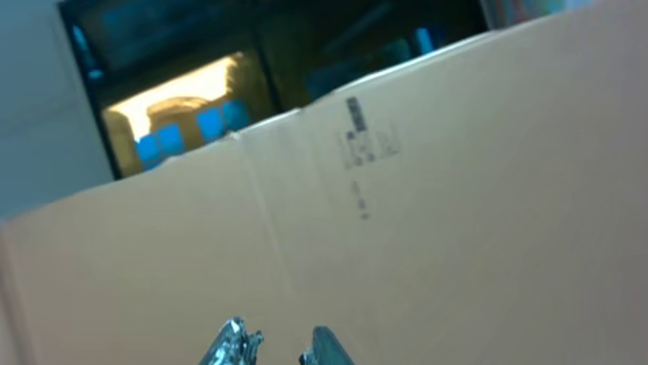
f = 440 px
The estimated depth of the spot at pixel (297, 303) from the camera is 88 cm.
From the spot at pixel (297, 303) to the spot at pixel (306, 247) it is 12 cm.
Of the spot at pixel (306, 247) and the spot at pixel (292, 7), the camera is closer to the spot at pixel (306, 247).
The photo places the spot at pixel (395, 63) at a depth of 251 cm.
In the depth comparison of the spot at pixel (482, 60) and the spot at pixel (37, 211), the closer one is the spot at pixel (482, 60).
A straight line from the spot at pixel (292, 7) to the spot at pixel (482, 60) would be 203 cm long.
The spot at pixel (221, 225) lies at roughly 89 cm from the camera.
